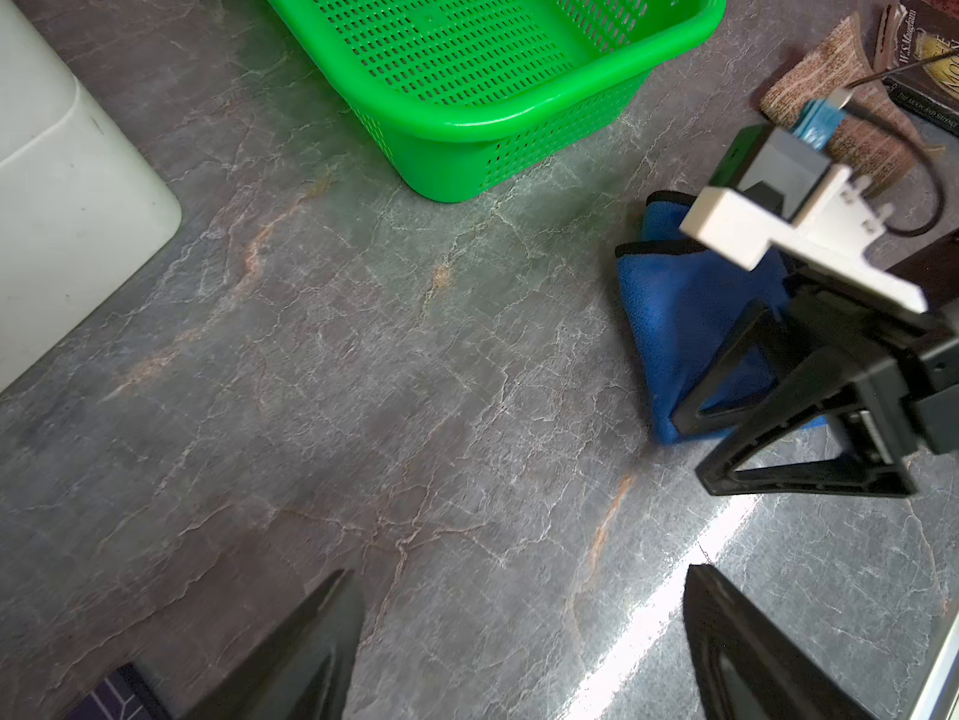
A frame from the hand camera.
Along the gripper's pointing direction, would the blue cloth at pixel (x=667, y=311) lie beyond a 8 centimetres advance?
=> yep
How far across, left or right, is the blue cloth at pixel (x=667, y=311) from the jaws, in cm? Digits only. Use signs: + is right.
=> 9.0
